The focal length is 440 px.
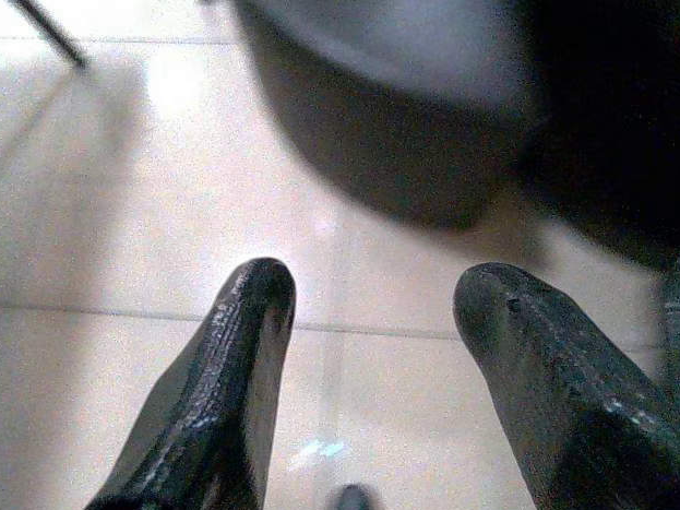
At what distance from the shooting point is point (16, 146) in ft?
2.730

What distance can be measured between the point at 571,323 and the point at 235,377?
0.051m

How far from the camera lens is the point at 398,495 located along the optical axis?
0.569 meters

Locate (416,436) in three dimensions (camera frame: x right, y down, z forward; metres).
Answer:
(0.103, 0.243, 0.596)

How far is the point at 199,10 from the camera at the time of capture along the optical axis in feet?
2.887

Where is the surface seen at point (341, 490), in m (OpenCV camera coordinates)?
(0.002, 0.301, 0.569)

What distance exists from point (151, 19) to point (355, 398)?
82.6 cm

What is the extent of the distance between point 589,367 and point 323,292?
62.4 centimetres

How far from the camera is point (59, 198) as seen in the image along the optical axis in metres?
0.803

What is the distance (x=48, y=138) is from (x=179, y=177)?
28.2 centimetres

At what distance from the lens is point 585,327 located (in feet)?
0.224

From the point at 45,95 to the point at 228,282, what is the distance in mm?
988

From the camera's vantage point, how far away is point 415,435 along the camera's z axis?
59.7cm

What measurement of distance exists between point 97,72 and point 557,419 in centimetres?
101.0

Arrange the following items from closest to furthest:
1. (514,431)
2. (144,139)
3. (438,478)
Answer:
1. (514,431)
2. (438,478)
3. (144,139)

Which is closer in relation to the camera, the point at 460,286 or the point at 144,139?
the point at 460,286

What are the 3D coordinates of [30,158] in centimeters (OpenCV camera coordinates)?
(-57.7, -17.9, 82.4)

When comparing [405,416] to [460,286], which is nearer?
[460,286]

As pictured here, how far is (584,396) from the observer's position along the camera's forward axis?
0.193ft

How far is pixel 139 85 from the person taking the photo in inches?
33.02

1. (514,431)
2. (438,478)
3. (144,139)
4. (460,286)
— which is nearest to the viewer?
(514,431)

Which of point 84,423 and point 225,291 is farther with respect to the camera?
point 84,423

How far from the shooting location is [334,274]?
69.0cm
